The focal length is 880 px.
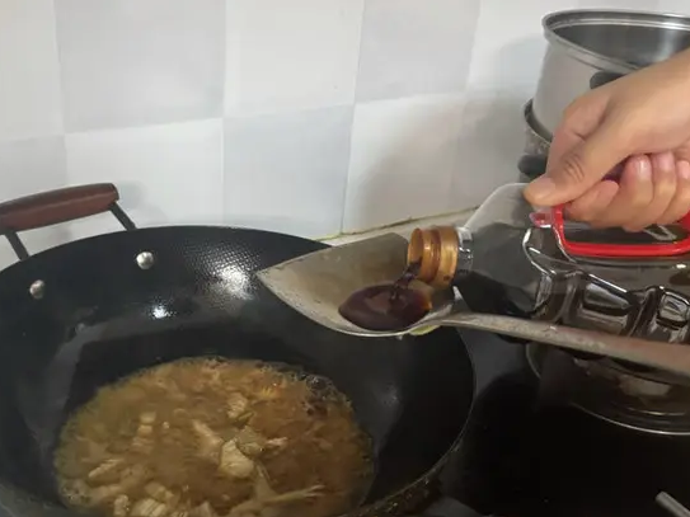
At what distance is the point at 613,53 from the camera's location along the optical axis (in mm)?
1046

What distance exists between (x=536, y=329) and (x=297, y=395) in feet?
1.03

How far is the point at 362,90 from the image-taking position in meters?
0.96

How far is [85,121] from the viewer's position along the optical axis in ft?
2.67

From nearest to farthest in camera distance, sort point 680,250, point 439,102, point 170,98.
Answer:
point 680,250
point 170,98
point 439,102

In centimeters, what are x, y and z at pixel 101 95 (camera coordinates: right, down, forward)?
(-23, -15, 81)

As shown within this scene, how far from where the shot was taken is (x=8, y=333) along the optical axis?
0.74 metres

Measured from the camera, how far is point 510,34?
1.05 meters

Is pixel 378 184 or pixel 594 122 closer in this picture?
pixel 594 122

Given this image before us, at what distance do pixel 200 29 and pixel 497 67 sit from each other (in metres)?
0.39

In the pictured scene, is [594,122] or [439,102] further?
[439,102]

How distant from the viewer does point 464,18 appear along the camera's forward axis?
100cm

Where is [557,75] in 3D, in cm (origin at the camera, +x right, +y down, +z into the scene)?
(20, -18, 87)

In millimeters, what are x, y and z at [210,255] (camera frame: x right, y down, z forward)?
(-134, -2, 869)

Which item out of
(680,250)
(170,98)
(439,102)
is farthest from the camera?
(439,102)

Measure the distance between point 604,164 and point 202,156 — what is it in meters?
0.41

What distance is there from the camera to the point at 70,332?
805mm

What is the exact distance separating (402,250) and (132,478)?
0.27 metres

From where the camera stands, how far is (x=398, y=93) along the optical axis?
3.25 ft

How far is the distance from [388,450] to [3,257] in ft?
1.35

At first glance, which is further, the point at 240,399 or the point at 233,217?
the point at 233,217

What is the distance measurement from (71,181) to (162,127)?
0.10 m

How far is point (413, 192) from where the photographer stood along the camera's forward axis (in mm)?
1071
